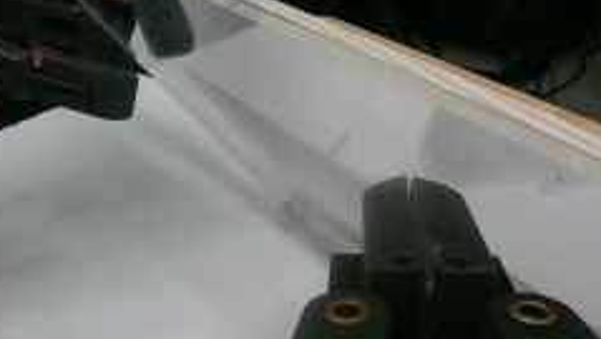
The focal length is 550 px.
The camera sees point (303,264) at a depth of 34 centimetres.
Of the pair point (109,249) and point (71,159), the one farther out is point (71,159).
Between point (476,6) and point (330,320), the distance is 160 centimetres.
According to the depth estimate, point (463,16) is 156 centimetres from the camera.
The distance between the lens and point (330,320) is 7 centimetres.
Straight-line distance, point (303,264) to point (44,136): 27 centimetres.
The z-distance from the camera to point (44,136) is 48 centimetres.
